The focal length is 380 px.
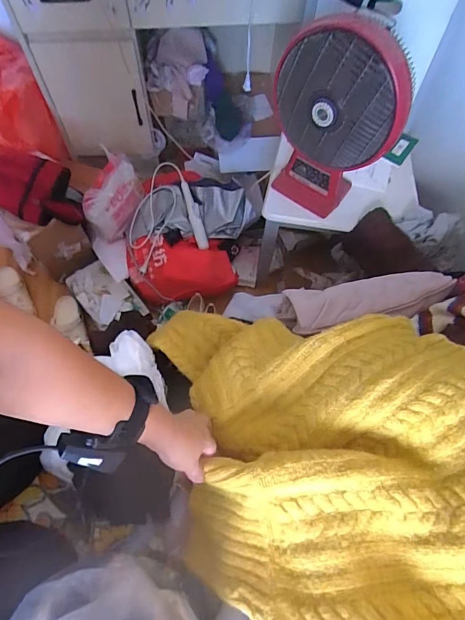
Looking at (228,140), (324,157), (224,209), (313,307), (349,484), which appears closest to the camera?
(349,484)

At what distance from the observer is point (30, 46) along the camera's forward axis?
1077 millimetres

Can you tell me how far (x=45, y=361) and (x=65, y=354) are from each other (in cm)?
1.9

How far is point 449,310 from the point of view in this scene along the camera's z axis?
652 millimetres

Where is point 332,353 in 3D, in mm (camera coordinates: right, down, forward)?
(153, 66, 572)

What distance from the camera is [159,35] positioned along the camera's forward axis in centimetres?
115.1

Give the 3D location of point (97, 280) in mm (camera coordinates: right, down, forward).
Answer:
(-479, -105, 1329)

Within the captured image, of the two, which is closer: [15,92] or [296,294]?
[296,294]

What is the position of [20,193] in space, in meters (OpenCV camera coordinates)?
(-0.629, -0.346, 1.113)

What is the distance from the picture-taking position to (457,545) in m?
0.411

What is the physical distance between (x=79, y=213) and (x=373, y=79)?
0.879 metres

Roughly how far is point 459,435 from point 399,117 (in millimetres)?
578

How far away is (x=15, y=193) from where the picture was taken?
3.655ft

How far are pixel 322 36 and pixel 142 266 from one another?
800 millimetres

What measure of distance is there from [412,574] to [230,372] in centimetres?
33.9

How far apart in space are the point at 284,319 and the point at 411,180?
0.596m

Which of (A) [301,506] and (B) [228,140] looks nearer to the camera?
(A) [301,506]

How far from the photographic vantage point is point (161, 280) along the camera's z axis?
124.0 cm

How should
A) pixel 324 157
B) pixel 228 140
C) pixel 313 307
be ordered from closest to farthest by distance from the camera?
pixel 313 307 < pixel 324 157 < pixel 228 140

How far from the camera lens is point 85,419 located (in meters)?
0.354

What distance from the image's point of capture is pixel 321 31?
68.1 cm

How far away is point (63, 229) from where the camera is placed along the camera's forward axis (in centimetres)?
117.9

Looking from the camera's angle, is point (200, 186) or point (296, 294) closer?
point (296, 294)
